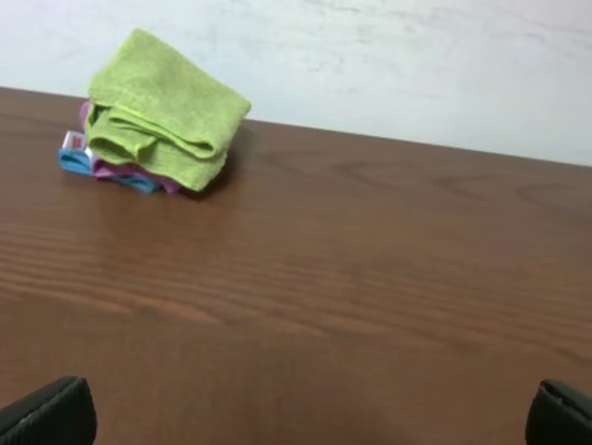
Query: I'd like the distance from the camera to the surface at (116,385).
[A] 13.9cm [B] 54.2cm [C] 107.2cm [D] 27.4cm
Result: D
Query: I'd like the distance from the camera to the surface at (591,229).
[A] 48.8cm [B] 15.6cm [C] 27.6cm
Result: A
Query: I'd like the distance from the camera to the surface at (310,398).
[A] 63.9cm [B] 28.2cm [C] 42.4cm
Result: B
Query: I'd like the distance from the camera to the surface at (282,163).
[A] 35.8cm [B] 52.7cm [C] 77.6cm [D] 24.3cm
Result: B
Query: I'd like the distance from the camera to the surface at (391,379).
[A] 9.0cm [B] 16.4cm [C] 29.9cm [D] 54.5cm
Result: C
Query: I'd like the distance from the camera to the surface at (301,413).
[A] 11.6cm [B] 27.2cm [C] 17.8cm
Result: B
